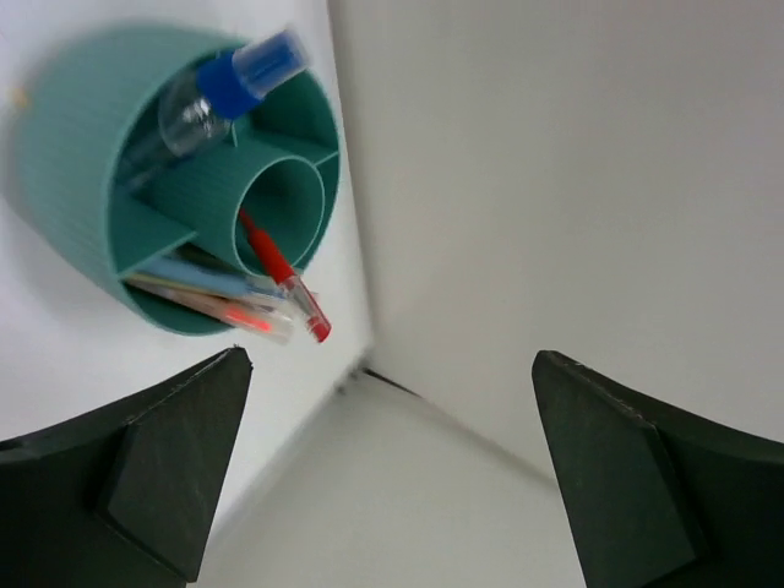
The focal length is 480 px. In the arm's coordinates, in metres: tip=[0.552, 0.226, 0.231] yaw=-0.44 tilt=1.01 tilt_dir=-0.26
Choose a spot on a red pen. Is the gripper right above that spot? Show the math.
Red pen: pixel (289, 282)
Where the gripper would land: (110, 224)
Error right in the image ≈ 0.044 m
Error up in the image ≈ -0.037 m
Image right, in the arm's axes = (cos(yaw), sin(yaw)) = (cos(-0.44), sin(-0.44)) = (0.905, -0.426)
Image up, in the arm's axes = (-sin(yaw), cos(yaw)) = (0.426, 0.905)
Move = error right × image right + error up × image up = 0.044 × (0.905, -0.426) + (-0.037) × (0.426, 0.905) = (0.024, -0.052) m
New position = tip + move = (0.552, 0.226) + (0.024, -0.052) = (0.576, 0.174) m
Distance to move = √(0.024² + (-0.052)²) = 0.057 m
Lined up (within 0.02 m)? 0.057 ≥ 0.02, so no
